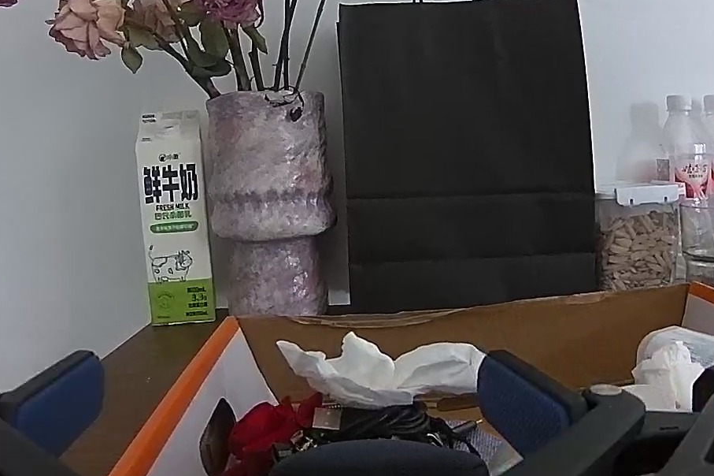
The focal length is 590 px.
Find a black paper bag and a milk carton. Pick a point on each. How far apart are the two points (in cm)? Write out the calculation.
Black paper bag: at (469, 158), depth ~ 55.7 cm
Milk carton: at (168, 147), depth ~ 61.8 cm
Difference in the image plane ~ 30.6 cm
Depth difference = 61.8 - 55.7 = 6.1 cm
Distance = sqrt(difference in the image plane**2 + depth difference**2) = sqrt(30.6**2 + 6.1**2) = 31.2 cm
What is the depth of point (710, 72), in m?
0.597
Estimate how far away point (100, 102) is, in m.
0.720
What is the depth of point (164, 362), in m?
0.508
